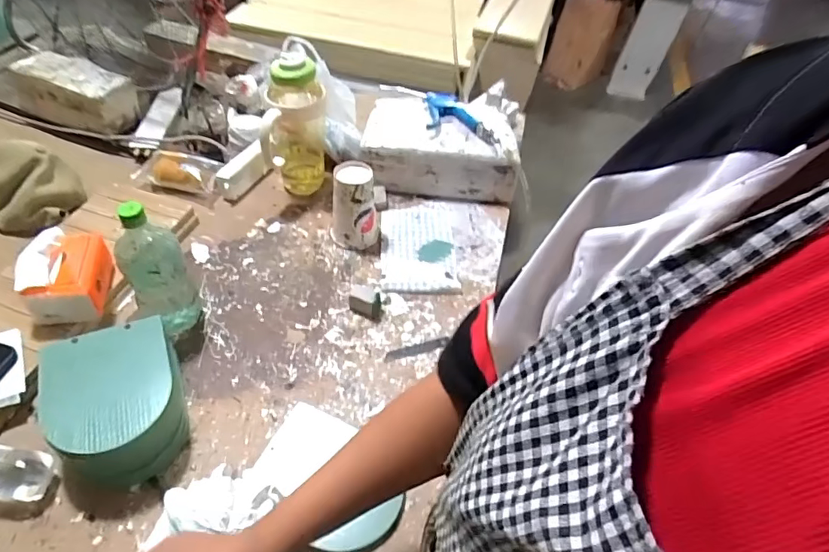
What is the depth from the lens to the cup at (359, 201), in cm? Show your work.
Edge pixels: (356, 161), (356, 252)
Physical span across the line of sight ≈ 15.0 cm
Apparent span = 252 − 161 = 91 px
Focal length ≈ 500 px
Depth = focal length × physical span ÷ apparent span = 500 × 15.0 ÷ 91 = 82.4 cm
